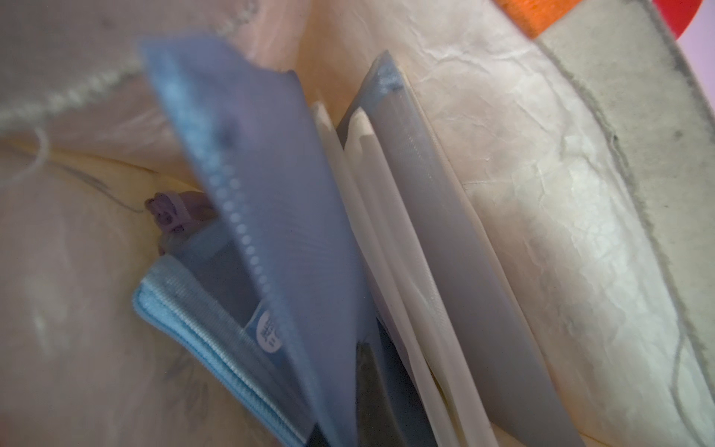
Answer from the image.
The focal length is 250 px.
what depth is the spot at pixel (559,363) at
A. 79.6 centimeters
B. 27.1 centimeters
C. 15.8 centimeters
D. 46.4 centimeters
C
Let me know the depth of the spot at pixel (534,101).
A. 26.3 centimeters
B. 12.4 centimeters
B
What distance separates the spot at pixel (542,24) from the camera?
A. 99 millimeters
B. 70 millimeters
A
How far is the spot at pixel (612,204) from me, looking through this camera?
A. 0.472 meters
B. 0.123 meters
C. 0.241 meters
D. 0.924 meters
B
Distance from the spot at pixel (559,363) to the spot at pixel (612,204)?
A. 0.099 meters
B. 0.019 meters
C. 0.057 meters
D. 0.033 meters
A
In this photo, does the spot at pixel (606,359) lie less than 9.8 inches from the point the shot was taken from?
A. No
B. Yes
B
